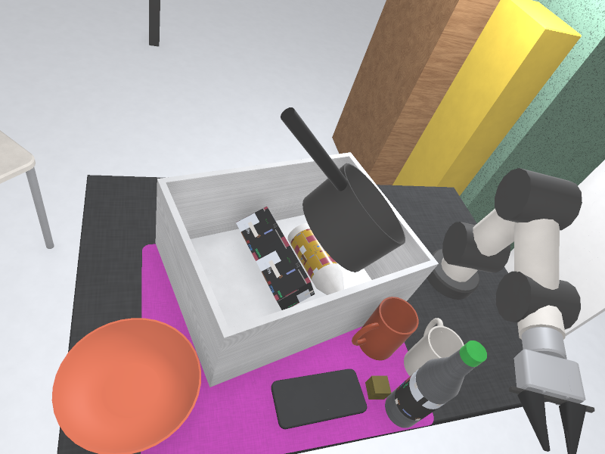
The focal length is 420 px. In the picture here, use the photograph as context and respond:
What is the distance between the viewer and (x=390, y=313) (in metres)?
0.78

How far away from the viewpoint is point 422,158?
6.276 ft

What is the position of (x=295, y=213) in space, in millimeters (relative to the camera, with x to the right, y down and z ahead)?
(-16, -30, 947)

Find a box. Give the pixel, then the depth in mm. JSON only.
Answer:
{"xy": [275, 259], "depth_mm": 769}

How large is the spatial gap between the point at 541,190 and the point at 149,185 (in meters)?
0.75

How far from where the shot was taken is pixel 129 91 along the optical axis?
2.50 m

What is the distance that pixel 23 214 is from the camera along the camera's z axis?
176.9cm

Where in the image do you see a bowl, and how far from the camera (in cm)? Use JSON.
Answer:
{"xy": [126, 386], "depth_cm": 62.8}

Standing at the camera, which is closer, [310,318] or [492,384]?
[310,318]

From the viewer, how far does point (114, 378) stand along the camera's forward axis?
0.63 metres

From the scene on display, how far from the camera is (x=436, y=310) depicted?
892 millimetres

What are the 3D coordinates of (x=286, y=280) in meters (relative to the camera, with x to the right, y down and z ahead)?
(-0.027, 0.094, 0.746)

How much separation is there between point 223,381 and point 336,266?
29.4 cm

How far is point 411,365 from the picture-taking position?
29.94 inches

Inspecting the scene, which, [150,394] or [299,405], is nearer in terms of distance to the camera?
[150,394]

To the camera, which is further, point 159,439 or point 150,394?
point 150,394

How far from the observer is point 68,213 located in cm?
183.3

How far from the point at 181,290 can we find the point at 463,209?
80.0 centimetres

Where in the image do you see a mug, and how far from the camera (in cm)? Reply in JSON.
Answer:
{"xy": [439, 342], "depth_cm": 77.7}

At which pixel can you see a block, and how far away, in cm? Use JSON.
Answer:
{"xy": [378, 387], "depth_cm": 70.8}

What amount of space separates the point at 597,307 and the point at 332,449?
133.4cm
